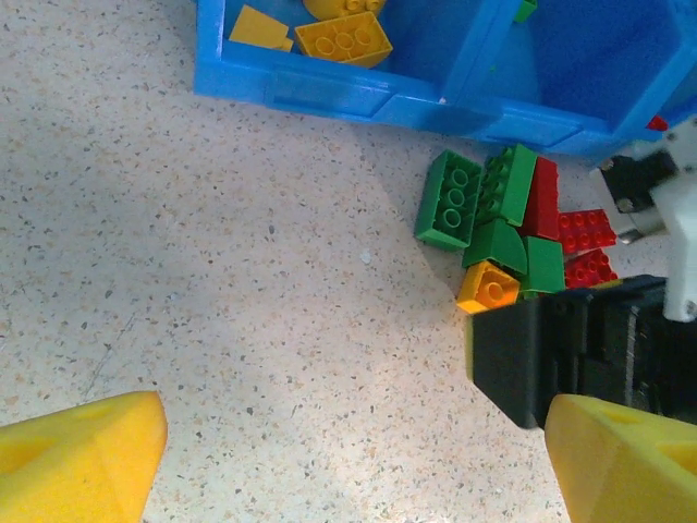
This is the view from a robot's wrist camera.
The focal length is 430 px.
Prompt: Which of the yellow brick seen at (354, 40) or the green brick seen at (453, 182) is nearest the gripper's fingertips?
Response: the green brick

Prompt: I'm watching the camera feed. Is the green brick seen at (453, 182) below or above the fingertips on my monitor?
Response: above

